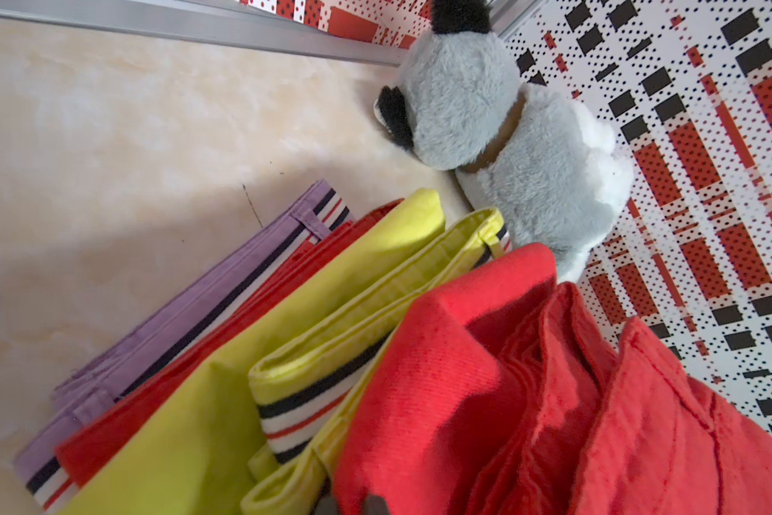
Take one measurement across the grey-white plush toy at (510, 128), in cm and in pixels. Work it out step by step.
Physical span ≈ 22.6 cm
Endpoints: (412, 45), (616, 218)
Span in the image = √((616 - 412)² + (218 - 45)²) = 267 px
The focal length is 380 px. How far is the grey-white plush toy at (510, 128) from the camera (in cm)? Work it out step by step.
Depth = focal length × physical span / span in the image = 380 × 22.6 / 267 = 32.2 cm
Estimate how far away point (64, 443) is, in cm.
10.8
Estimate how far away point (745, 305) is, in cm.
41.9
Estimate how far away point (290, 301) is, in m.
0.154
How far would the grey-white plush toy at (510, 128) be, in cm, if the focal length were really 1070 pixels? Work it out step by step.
Depth = focal length × physical span / span in the image = 1070 × 22.6 / 267 = 90.6 cm
